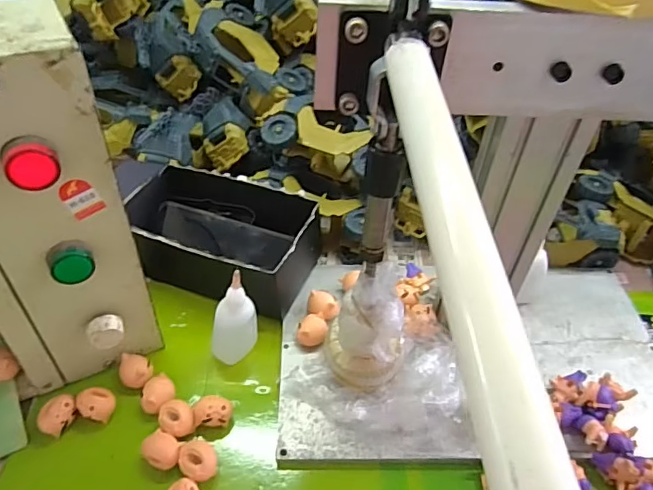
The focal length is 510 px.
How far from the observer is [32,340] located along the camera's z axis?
0.386 metres

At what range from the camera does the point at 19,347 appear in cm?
38.4

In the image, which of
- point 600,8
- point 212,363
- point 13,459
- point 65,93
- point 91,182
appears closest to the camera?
point 600,8

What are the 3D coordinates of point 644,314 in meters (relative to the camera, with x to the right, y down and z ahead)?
(0.326, 0.072, 0.525)

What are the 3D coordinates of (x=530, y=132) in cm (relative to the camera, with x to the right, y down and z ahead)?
(13.2, -7.3, 33.3)

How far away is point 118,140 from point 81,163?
1.093ft

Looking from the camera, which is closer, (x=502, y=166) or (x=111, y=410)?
(x=502, y=166)

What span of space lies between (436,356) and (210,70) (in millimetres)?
410

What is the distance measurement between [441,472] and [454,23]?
0.327 meters

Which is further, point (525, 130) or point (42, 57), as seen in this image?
point (525, 130)

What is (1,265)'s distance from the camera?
33.4 cm

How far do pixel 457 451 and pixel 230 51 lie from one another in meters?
0.475

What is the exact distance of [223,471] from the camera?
1.293 ft

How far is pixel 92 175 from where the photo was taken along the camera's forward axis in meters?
0.322

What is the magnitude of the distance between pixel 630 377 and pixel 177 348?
1.349 feet

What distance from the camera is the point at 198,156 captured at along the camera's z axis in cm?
61.1

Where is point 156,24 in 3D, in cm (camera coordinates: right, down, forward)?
(-20.9, -27.2, 63.0)

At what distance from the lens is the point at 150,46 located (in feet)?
2.019

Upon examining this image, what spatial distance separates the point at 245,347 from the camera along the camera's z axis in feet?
1.463

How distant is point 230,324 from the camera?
425 mm

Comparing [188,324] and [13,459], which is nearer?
[13,459]

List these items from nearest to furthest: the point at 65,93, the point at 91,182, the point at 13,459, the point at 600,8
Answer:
the point at 600,8
the point at 65,93
the point at 91,182
the point at 13,459

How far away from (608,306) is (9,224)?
528 mm
